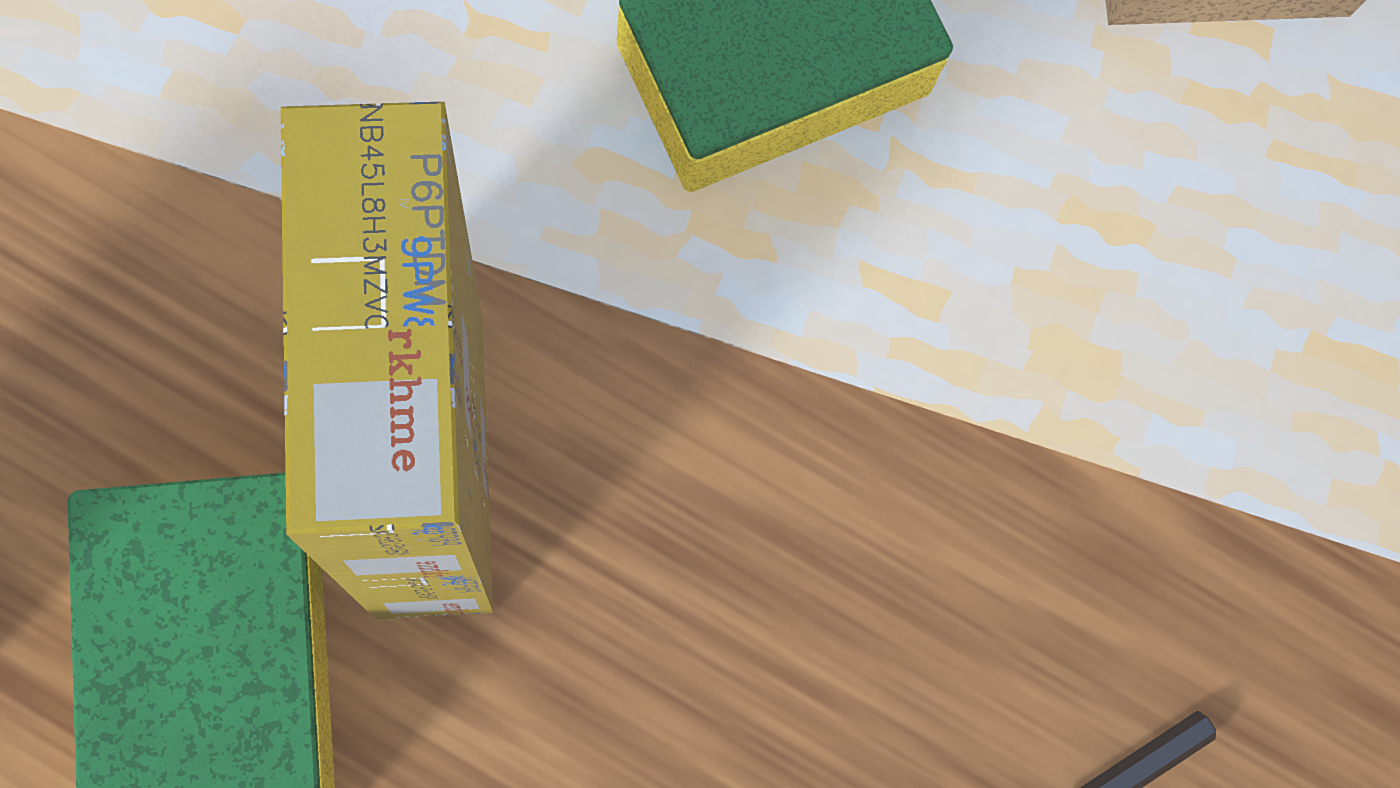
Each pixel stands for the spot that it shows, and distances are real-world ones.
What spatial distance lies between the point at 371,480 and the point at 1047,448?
263mm

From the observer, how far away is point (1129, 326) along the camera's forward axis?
579 mm

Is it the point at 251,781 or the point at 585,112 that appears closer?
the point at 251,781

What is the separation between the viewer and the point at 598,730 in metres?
0.543

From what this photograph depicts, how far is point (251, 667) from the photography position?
0.502 m

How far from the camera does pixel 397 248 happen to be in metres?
0.384

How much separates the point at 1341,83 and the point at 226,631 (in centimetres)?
38.7

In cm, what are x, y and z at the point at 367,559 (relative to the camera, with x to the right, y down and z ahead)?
(-7.4, 3.7, 41.5)

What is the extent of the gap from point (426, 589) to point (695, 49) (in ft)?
0.595

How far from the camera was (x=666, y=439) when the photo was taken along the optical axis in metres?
0.563

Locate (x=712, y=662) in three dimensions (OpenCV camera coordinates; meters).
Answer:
(0.004, 0.079, 0.550)

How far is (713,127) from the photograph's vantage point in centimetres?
54.4

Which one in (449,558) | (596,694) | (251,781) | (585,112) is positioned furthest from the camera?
(585,112)

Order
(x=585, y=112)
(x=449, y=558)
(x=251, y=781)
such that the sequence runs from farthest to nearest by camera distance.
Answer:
(x=585, y=112) → (x=251, y=781) → (x=449, y=558)

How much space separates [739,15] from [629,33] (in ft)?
0.111

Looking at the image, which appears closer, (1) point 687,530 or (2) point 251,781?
(2) point 251,781

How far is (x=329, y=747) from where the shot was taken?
528 mm

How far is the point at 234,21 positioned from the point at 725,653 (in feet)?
0.814

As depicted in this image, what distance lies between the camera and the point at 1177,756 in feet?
1.787

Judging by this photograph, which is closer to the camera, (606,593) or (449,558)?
(449,558)

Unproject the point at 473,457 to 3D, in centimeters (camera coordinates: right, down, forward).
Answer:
(-5.6, 1.6, 45.7)

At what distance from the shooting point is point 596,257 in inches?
22.51

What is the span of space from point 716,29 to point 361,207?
195 mm
